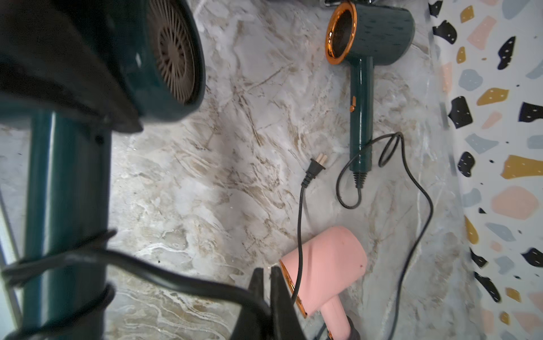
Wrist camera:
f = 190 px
Q1. Could you tell me how far apart the point at [194, 307] and the point at [239, 88] really are (millimetres)?
A1. 312 millimeters

Q2. Compared with the point at [239, 88], is the point at [456, 198] farther from the camera?
A2. Yep

Q3. What's the camera's distance to the point at [219, 313] (millimetres)?
A3. 288 millimeters

Q4. Hey, which is nearer the camera, the point at [362, 252] or the point at [471, 16]?
A4. The point at [362, 252]

Q5. Work out how far the point at [456, 198] is from the point at [270, 213]. (Unit: millimetres)
A5. 386 millimeters

Q6. Is the point at [194, 307] less than 100 millimeters from the camera?
A6. Nope

Q7. Say the depth of the point at [270, 213]. (Unit: millimetres)
A7. 305 millimeters

